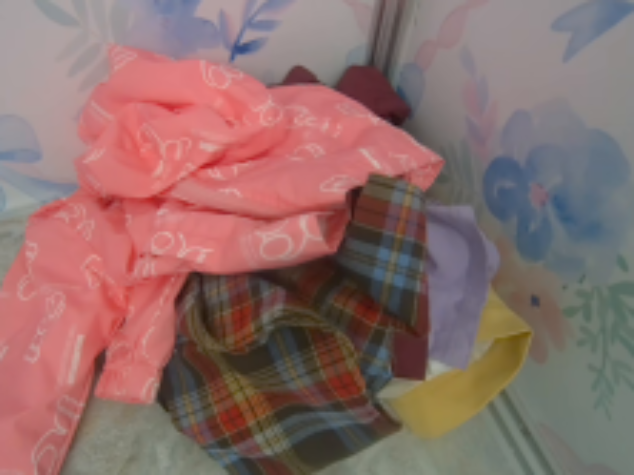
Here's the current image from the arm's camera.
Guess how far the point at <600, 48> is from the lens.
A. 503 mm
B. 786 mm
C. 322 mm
C.

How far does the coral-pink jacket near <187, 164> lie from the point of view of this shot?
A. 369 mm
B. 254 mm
A.

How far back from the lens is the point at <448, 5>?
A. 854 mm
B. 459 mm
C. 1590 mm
B.

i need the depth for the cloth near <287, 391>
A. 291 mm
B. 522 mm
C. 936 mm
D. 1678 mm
A.

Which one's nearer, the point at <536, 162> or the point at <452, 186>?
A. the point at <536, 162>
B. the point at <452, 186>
A.

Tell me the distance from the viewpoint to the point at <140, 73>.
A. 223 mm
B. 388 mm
B.

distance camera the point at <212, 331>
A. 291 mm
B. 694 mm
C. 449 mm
A.

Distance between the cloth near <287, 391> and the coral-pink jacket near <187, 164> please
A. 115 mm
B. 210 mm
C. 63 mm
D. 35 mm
B.

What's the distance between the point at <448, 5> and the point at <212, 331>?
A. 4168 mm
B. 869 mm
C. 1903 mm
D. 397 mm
D.

